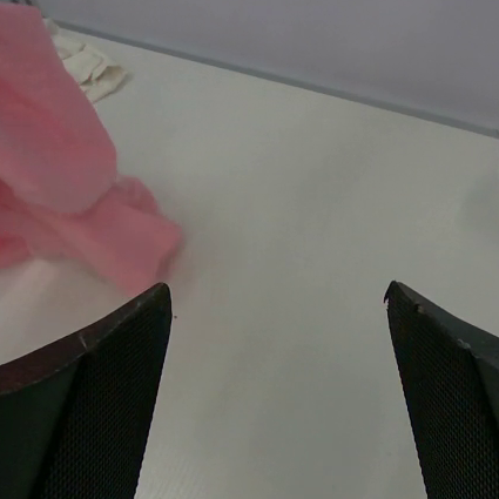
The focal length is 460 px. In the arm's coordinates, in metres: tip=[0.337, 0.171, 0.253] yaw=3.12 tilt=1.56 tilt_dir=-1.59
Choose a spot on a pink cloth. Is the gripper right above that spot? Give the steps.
Pink cloth: at (15, 181)
Spot straight below the gripper: (295, 469)
Error right in the picture ≈ -0.185 m
Error up in the picture ≈ 0.148 m
Picture right, in the arm's axes = (cos(yaw), sin(yaw)) = (cos(3.12), sin(3.12)) = (-1.000, 0.022)
Picture up, in the arm's axes = (-sin(yaw), cos(yaw)) = (-0.022, -1.000)
Move = error right · picture right + error up · picture up = -0.185 · (-1.000, 0.022) + 0.148 · (-0.022, -1.000) = (0.182, -0.152) m
New position = tip + move = (0.337, 0.171) + (0.182, -0.152) = (0.519, 0.019) m
Distance to move = √(0.182² + (-0.152)²) = 0.237 m
Lined up (within 0.02 m)? 0.237 ≥ 0.02, so no
